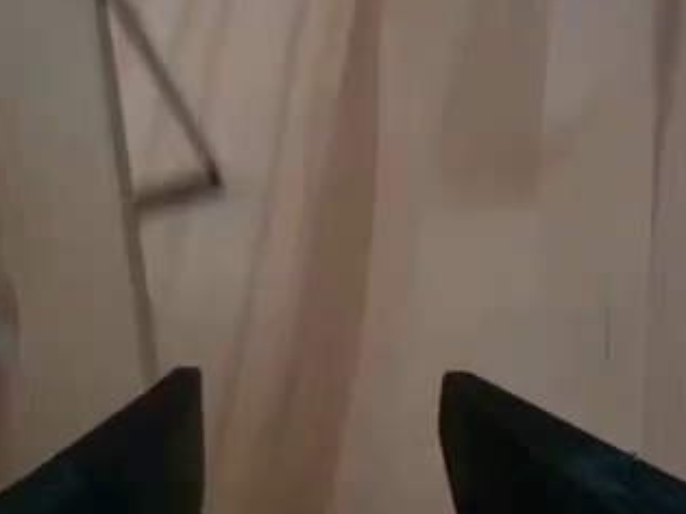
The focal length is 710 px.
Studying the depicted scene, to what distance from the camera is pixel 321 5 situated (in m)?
0.36

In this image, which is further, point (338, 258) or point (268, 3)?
point (268, 3)

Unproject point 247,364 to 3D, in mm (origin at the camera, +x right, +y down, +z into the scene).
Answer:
(-42, 46, 297)

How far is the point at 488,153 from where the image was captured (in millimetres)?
320

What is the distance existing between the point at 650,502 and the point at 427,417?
219 mm

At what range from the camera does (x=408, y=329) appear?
29.6cm

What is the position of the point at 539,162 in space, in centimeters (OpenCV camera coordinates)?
(8.3, -4.1, 31.6)

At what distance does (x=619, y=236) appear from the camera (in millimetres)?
301

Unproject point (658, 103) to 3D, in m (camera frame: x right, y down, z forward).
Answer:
(0.134, -0.066, 0.320)

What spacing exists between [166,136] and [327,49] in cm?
8.9

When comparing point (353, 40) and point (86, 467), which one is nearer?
point (86, 467)

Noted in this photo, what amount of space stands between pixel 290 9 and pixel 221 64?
0.04 m

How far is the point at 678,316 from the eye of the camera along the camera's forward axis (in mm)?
287

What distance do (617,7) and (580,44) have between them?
0.03 m

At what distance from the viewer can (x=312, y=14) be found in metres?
0.36

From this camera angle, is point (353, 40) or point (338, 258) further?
point (353, 40)

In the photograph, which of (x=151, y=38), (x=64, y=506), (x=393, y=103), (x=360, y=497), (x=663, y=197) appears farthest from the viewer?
(x=151, y=38)

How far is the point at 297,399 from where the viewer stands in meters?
0.29

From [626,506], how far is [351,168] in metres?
0.27

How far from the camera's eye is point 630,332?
11.30 inches

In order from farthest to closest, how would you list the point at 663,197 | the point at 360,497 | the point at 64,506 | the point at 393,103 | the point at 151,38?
the point at 151,38, the point at 393,103, the point at 663,197, the point at 360,497, the point at 64,506

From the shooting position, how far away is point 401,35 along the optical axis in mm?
346

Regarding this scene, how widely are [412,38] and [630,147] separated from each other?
111 mm
